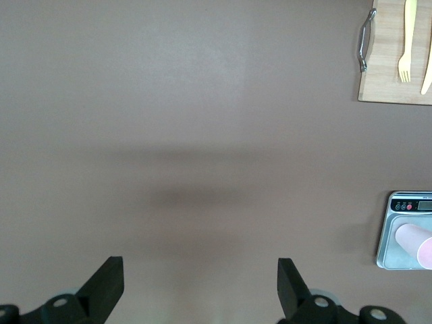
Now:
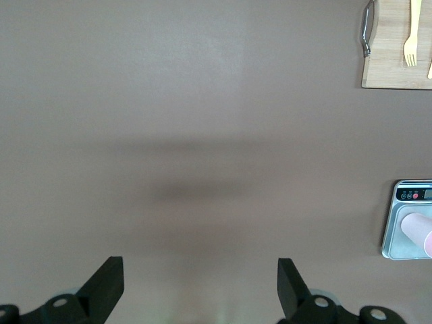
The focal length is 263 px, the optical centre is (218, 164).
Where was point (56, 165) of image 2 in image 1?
[59, 167]
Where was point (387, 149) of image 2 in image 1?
[382, 161]
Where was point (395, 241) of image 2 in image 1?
[390, 251]
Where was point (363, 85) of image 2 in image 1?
[359, 98]
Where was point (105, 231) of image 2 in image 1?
[105, 234]
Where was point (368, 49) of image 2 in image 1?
[364, 65]
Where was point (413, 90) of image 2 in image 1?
[407, 104]
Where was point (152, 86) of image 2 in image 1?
[157, 93]
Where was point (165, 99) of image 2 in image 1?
[169, 106]
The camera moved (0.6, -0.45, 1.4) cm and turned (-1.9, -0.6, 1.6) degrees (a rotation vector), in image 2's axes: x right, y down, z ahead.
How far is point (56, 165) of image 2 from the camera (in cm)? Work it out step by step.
Same point in image 1: (59, 167)
Lens distortion: small
Without the rotation = (59, 167) rotated by (1.9, 0.6, -1.6) degrees = (63, 163)
Disparity in x = 63 − 56 = 7 px, too small to triangulate
Depth by eye ≈ 52.7 cm
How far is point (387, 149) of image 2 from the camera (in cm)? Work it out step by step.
Same point in image 1: (382, 161)
Lens distortion: small
Without the rotation = (382, 161) rotated by (1.9, 0.6, -1.6) degrees = (386, 148)
Disparity in x = 386 − 387 = -1 px, too small to triangulate
Depth by eye ≈ 57.9 cm
